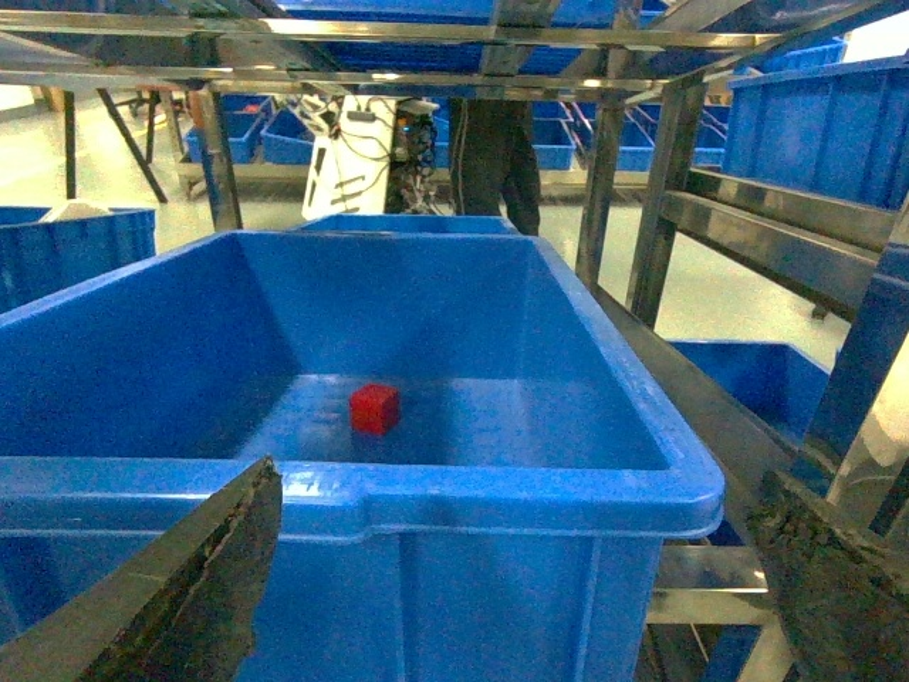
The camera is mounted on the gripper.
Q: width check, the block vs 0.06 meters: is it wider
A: no
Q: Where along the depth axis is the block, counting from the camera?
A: 0.538 meters
